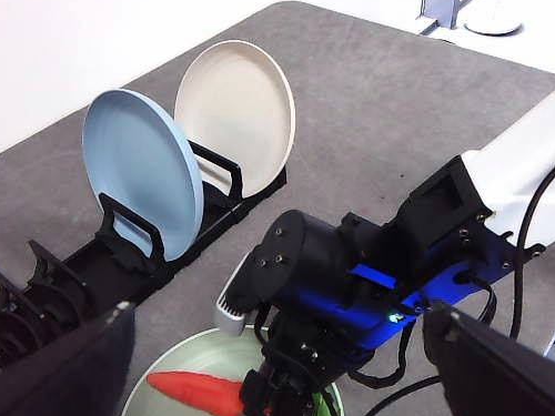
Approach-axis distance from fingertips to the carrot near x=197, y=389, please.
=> That'd be 0.260 m.
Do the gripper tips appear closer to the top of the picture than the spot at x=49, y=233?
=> No.
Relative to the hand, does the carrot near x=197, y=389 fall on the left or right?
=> Left.
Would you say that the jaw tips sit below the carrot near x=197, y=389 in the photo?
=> No.
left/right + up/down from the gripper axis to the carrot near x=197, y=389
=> The gripper should go 0.077 m left and 0.238 m down.
